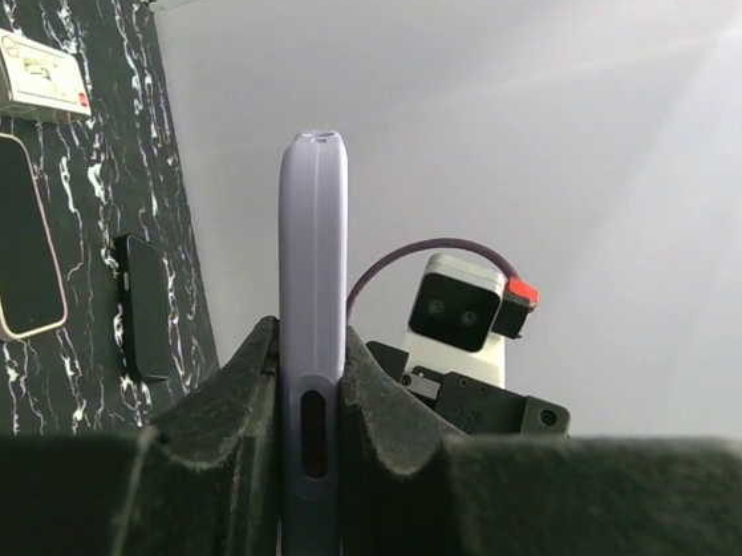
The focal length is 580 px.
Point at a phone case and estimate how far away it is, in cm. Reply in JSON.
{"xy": [313, 166], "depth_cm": 10.1}
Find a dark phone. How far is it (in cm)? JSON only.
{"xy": [142, 276], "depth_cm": 60.4}
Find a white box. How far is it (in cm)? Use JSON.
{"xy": [24, 74], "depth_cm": 43.4}
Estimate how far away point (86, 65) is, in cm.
60.3
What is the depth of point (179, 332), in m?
0.690
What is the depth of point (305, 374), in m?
0.102
